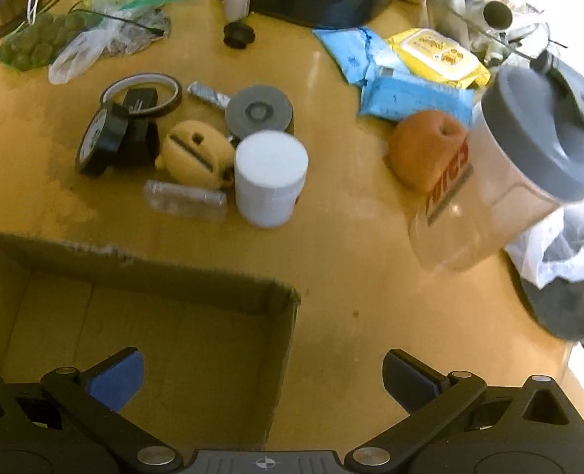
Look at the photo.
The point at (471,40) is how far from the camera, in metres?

0.372 meters

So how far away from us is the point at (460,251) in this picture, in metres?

0.262 meters

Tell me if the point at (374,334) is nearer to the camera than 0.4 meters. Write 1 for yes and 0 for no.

1

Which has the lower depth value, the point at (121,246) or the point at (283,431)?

the point at (283,431)

